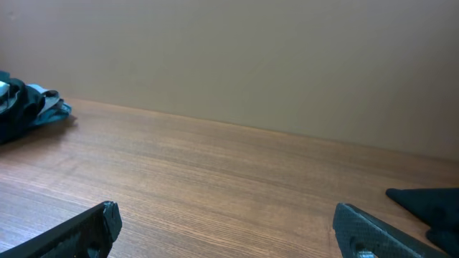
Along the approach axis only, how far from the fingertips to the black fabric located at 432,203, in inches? 8.4 inches
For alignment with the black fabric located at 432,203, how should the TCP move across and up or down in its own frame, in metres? right 0.323 metres; down 0.189 metres
